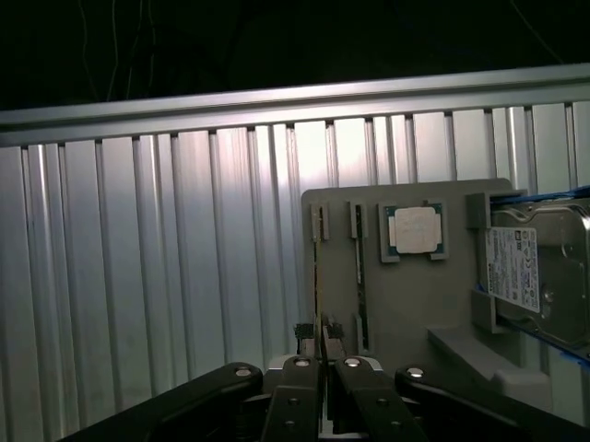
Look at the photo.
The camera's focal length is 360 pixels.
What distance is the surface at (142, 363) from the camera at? Around 367 millimeters.
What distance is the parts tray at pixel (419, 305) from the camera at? Around 354 millimeters.
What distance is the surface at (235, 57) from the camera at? Around 1151 millimeters.
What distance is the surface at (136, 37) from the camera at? Around 1191 millimeters.
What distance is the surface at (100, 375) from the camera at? Around 368 millimeters.
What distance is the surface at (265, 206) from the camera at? Around 365 millimeters.
